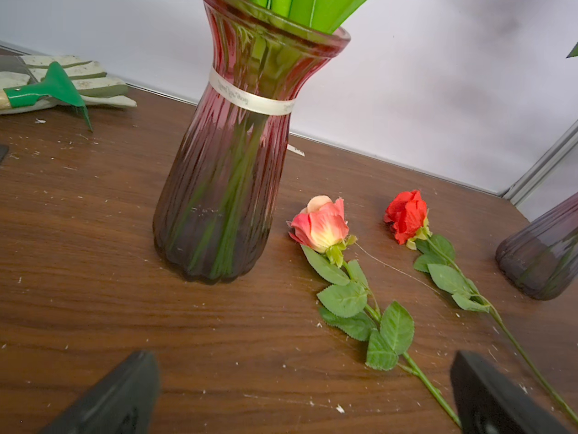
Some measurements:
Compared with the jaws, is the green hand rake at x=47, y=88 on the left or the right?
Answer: The answer is left.
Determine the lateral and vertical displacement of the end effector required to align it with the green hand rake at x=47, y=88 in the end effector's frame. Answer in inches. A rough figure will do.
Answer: Move 11 in to the left and 1 in up.
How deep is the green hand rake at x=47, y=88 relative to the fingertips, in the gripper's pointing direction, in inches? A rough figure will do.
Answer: Still 11 in.
